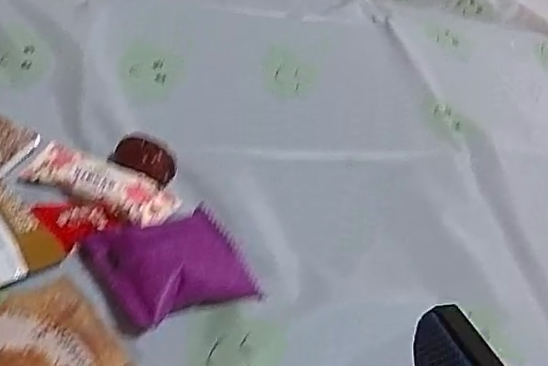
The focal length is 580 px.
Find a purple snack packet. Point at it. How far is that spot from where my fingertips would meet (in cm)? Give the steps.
Where the fingertips would meet: at (195, 297), depth ≈ 12.9 cm
Purple snack packet: at (154, 271), depth ≈ 23.0 cm
Ahead = object depth − fingertip depth = 23.0 − 12.9 = 10.1 cm
Right of the fingertips ≈ -1.6 cm
Down from the fingertips ≈ 1.7 cm
Total distance = √(ahead² + right² + down²) = √(10.1² + (-1.6)² + 1.7²) = 10.4 cm
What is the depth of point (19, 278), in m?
0.237
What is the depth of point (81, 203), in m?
0.273
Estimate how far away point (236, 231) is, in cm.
27.9
